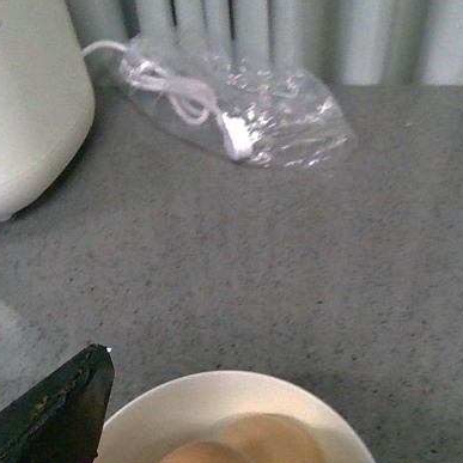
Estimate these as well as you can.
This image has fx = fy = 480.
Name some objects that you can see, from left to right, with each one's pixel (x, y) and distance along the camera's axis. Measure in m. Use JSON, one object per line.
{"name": "white power cord", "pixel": [194, 101], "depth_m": 0.434}
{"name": "clear plastic bag", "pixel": [247, 111], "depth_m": 0.385}

